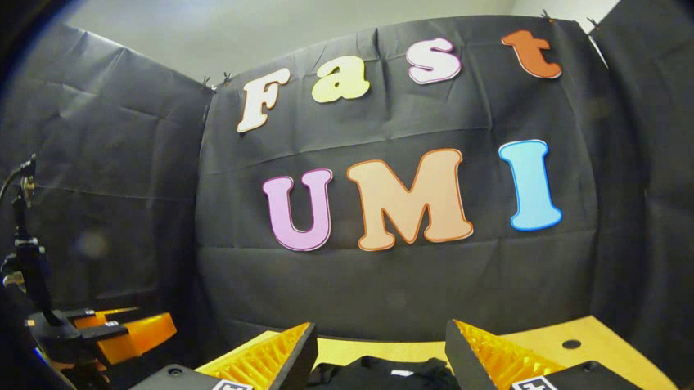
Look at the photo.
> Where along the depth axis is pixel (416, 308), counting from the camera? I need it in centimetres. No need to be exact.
73
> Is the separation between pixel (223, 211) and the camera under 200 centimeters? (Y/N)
Y
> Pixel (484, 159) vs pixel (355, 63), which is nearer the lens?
pixel (484, 159)
